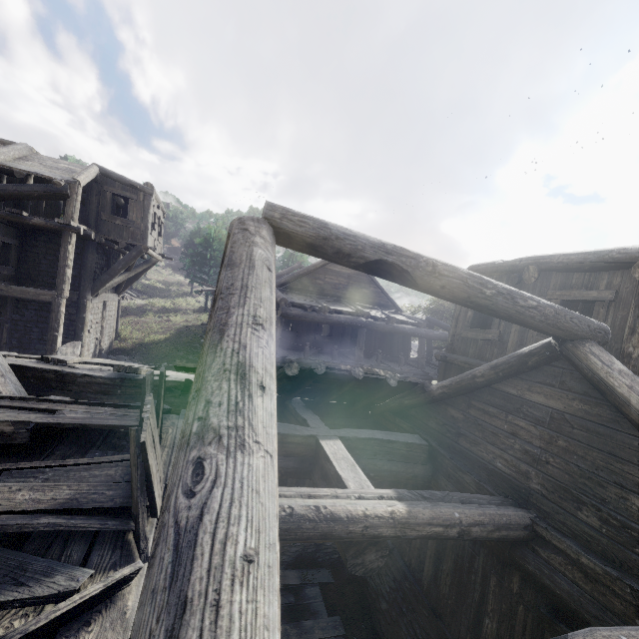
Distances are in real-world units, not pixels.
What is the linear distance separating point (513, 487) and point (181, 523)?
17.7 ft

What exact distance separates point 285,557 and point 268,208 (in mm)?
9105

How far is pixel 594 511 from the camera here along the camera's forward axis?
3857mm

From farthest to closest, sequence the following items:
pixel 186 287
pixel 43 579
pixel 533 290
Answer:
1. pixel 186 287
2. pixel 533 290
3. pixel 43 579

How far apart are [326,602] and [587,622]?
6347 mm

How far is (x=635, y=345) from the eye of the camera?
591 centimetres

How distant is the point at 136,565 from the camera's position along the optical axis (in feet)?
6.51

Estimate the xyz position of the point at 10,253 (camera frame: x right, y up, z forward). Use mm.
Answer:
(-12596, 2706, 13023)

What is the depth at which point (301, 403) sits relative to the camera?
755 centimetres

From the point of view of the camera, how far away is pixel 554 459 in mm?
4410

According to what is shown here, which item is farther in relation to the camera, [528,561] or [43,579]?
[528,561]

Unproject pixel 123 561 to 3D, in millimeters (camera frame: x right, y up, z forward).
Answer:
(-1361, -1680, 2217)

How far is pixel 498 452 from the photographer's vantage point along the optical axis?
205 inches

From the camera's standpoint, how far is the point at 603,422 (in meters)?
4.01

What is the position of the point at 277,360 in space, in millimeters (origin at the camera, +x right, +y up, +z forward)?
(-1951, -1905, 14688)

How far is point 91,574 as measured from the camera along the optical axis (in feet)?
6.56

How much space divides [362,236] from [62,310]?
13.7m

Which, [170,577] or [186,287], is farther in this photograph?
[186,287]

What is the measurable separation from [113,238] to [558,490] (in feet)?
57.9

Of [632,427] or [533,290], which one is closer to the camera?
[632,427]

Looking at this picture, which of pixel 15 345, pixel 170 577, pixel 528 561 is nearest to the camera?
pixel 170 577

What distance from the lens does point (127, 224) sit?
14961 mm

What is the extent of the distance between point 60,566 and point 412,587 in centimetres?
694
